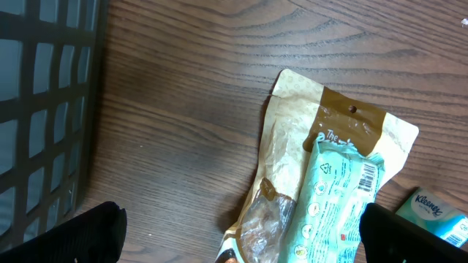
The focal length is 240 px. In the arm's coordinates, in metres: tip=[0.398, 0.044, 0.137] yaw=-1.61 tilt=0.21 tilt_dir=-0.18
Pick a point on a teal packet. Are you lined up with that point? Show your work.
Teal packet: at (345, 174)
Going straight down, the gripper lands at: (230, 129)
Offset right in the image: about 0.100 m
Offset up in the image: about -0.030 m
Image right, in the arm's axes = (cos(yaw), sin(yaw)) = (cos(-1.61), sin(-1.61)) = (-0.039, -0.999)
Image up, in the arm's axes = (-sin(yaw), cos(yaw)) = (0.999, -0.039)
Move = offset right * image right + offset up * image up = 0.100 * (-0.039, -0.999) + (-0.030) * (0.999, -0.039) = (-0.034, -0.099) m
New position = tip + move = (0.398, 0.044) + (-0.034, -0.099) = (0.364, -0.055) m
Distance to move = sqrt((-0.034)^2 + (-0.099)^2) = 0.105 m
Lined up (within 0.02 m)? 0.105 >= 0.02, so no
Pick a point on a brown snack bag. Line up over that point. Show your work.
Brown snack bag: at (311, 112)
Going straight down, the gripper lands at: (230, 129)
Offset right in the image: about 0.073 m
Offset up in the image: about 0.021 m
Image right, in the arm's axes = (cos(yaw), sin(yaw)) = (cos(-1.61), sin(-1.61)) = (-0.039, -0.999)
Image up, in the arm's axes = (-sin(yaw), cos(yaw)) = (0.999, -0.039)
Move = offset right * image right + offset up * image up = 0.073 * (-0.039, -0.999) + 0.021 * (0.999, -0.039) = (0.018, -0.074) m
New position = tip + move = (0.398, 0.044) + (0.018, -0.074) = (0.416, -0.030) m
Distance to move = sqrt(0.018^2 + (-0.074)^2) = 0.076 m
Lined up before the move (within 0.02 m)? 0.076 >= 0.02, so no
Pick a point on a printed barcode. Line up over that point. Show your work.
Printed barcode: at (369, 171)
Going straight down, the gripper lands at: (230, 129)
Offset right in the image: about 0.127 m
Offset up in the image: about -0.030 m
Image right, in the arm's axes = (cos(yaw), sin(yaw)) = (cos(-1.61), sin(-1.61)) = (-0.039, -0.999)
Image up, in the arm's axes = (-sin(yaw), cos(yaw)) = (0.999, -0.039)
Move = offset right * image right + offset up * image up = 0.127 * (-0.039, -0.999) + (-0.030) * (0.999, -0.039) = (-0.035, -0.126) m
New position = tip + move = (0.398, 0.044) + (-0.035, -0.126) = (0.363, -0.082) m
Distance to move = sqrt((-0.035)^2 + (-0.126)^2) = 0.131 m
Lined up before the move (within 0.02 m)? 0.131 >= 0.02, so no
